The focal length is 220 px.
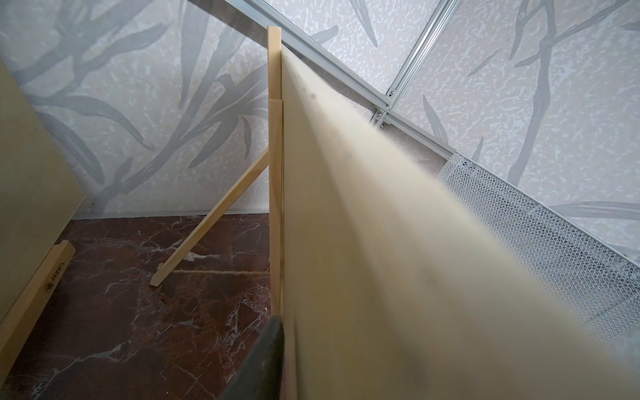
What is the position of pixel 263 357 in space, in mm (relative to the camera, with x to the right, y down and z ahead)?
(-17, 47, 71)

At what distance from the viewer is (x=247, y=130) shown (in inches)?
19.28

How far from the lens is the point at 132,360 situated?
26.8 centimetres

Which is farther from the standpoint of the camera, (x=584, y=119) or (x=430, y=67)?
(x=430, y=67)

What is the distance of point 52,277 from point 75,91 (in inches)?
8.99

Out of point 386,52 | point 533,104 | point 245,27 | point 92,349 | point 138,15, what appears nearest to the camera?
point 92,349

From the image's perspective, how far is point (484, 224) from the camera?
0.534 m

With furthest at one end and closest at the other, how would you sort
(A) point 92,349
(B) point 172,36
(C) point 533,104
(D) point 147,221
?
(C) point 533,104 → (D) point 147,221 → (B) point 172,36 → (A) point 92,349

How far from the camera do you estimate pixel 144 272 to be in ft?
1.142

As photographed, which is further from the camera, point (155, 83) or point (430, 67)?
point (430, 67)

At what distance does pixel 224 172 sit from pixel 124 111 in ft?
0.663

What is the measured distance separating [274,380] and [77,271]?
0.395 meters

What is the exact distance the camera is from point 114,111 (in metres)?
0.341

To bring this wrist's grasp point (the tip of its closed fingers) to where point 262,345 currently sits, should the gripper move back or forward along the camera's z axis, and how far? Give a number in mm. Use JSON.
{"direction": "back", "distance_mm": 19}

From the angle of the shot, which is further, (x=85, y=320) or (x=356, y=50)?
(x=356, y=50)

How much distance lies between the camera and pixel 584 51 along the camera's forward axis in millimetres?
435

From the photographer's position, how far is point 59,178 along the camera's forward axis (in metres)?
0.293

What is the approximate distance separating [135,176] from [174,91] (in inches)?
6.51

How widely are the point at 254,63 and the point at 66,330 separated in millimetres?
446

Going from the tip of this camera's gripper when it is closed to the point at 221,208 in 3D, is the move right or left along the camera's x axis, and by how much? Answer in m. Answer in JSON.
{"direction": "left", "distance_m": 0.129}

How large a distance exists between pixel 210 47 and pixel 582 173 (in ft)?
2.343

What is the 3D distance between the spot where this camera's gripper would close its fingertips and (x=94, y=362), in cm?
31.9

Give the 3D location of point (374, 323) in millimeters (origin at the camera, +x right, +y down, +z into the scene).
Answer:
(9, 19, 36)

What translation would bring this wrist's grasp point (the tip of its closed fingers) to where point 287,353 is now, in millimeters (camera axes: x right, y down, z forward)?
(-18, 31, 30)

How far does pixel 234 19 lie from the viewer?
14.14 inches

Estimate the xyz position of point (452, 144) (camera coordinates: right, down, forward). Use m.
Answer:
(0.349, -0.133, 0.584)

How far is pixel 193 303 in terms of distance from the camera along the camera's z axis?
0.350 metres
